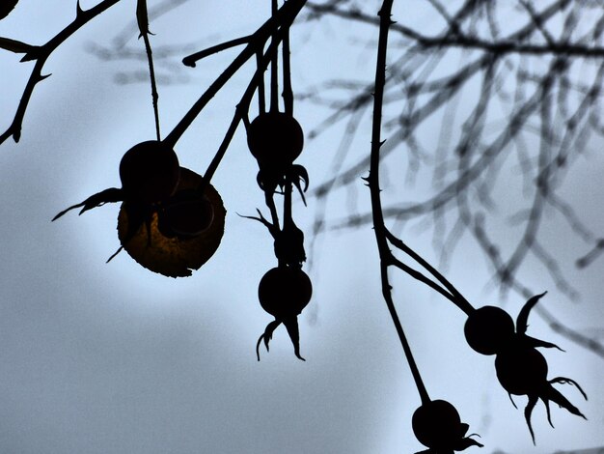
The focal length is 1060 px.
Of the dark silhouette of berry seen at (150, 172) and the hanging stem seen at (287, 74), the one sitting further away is the hanging stem.
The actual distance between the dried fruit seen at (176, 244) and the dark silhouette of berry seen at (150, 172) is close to 3 cm.
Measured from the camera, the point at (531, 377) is 24 cm away.
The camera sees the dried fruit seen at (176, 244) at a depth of 25 cm.
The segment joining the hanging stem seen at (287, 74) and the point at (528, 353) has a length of 9 cm.
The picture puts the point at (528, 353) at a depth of 24 cm.
